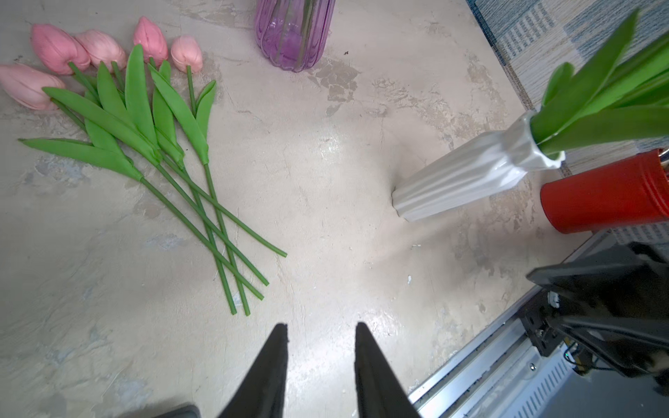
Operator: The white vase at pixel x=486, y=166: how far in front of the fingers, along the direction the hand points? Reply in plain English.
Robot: In the pointing direction, the distance still to close between the jaws and the white vase at pixel x=486, y=166 is 154 mm.
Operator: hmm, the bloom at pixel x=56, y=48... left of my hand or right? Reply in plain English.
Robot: In this image, the bloom at pixel x=56, y=48 sits on the gripper's left.
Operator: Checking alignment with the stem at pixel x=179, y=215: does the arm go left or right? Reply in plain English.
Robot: To reach the stem at pixel x=179, y=215, the hand has to go left.
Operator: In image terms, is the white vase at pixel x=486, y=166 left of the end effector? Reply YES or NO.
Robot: NO
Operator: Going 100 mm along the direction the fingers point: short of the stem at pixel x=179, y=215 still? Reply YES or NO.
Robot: YES
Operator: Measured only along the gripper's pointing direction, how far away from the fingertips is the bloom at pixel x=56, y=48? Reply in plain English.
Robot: To be level with the bloom at pixel x=56, y=48, the gripper must still advance 199 mm.
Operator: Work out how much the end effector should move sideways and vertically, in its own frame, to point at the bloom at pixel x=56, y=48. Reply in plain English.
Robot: Aligning the claw with the bloom at pixel x=56, y=48 in gripper coordinates takes 255 mm to the left and 111 mm up.
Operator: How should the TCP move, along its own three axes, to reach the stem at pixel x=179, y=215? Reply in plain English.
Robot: In the end effector's own frame, reaching the stem at pixel x=179, y=215 takes a move of 154 mm to the left, 37 mm down and 157 mm forward.
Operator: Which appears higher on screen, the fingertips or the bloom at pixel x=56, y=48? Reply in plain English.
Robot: The bloom at pixel x=56, y=48 is higher in the image.
